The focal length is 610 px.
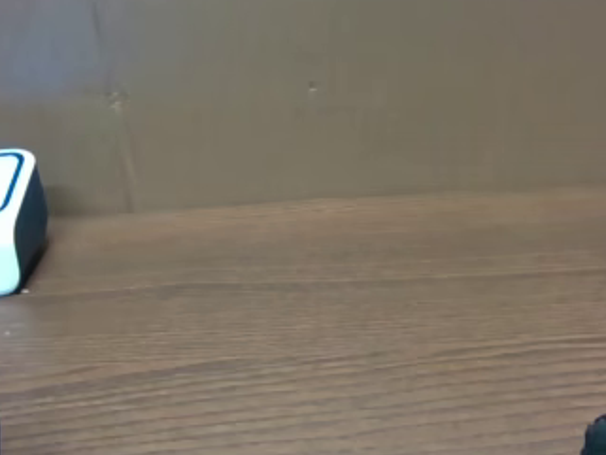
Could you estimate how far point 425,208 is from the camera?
1.981ft

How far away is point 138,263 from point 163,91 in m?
0.17

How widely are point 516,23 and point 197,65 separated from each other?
301 mm

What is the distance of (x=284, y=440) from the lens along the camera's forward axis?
0.34 meters

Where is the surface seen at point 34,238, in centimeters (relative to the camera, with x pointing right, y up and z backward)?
(-23.8, -1.0, -53.7)

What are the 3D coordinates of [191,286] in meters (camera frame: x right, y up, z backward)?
(-0.091, -0.047, -0.497)

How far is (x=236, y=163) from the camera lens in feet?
2.05

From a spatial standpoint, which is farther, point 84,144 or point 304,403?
point 84,144

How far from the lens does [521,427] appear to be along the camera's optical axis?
0.34 metres

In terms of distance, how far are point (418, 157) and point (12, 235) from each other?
15.17 inches

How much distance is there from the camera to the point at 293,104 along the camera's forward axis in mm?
598

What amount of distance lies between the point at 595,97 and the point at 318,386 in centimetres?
42.2

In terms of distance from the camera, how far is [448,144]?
24.46 inches

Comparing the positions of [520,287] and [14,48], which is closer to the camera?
[520,287]

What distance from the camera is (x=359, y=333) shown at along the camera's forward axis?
42.5 centimetres

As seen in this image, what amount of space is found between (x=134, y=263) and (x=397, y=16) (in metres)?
0.33

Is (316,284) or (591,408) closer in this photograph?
(591,408)

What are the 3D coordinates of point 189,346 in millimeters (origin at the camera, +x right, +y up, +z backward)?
(-78, -82, -422)

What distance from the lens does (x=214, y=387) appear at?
0.38m

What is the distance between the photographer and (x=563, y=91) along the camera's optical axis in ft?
1.96

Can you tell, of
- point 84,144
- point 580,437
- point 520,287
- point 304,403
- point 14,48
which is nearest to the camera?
point 580,437

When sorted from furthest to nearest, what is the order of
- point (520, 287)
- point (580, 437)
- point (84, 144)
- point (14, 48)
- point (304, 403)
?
point (84, 144) > point (14, 48) > point (520, 287) > point (304, 403) > point (580, 437)

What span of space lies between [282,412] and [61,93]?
1.307 feet
